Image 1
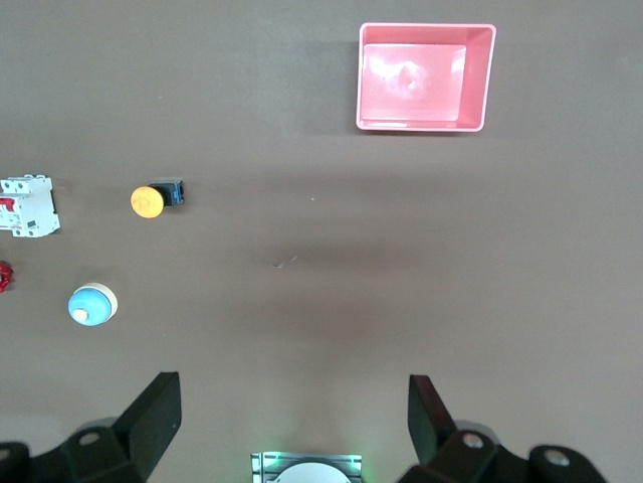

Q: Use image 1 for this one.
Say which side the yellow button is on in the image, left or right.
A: left
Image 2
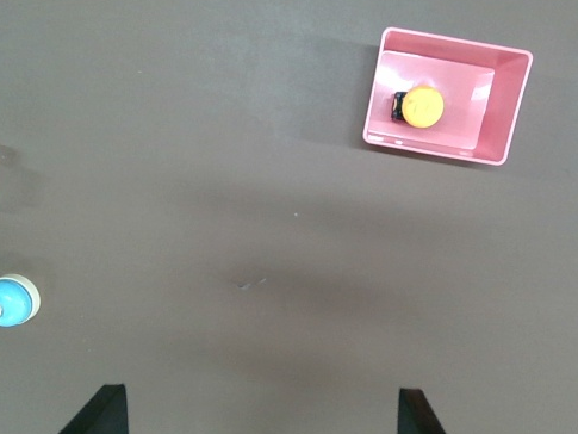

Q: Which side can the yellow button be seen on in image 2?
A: right
